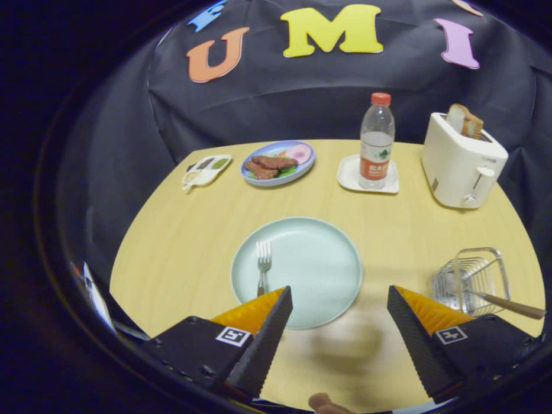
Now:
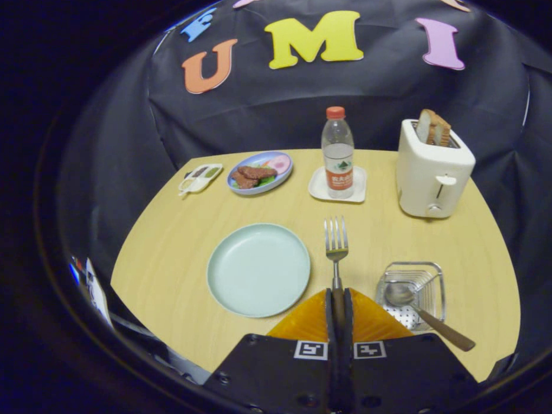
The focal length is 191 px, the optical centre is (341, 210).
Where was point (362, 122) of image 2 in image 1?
hidden
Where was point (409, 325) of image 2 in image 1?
[465, 311]
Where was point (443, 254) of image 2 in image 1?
[479, 243]
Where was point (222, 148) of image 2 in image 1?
[227, 139]
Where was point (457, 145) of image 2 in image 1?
[488, 139]
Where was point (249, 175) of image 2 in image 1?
[267, 165]
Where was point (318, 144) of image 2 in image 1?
[337, 134]
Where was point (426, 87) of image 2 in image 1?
[442, 83]
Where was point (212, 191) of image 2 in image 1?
[222, 184]
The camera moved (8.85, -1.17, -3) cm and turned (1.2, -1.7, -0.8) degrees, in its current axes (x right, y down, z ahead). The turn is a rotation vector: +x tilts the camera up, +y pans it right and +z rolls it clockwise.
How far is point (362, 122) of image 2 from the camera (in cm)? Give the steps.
Match in image 1: hidden, so can't triangulate
Depth by eye: about 64.7 cm
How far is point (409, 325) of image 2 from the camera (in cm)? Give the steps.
Match in image 1: (465, 311)
Lens distortion: too large to triangulate
Depth by eye: about 23.0 cm
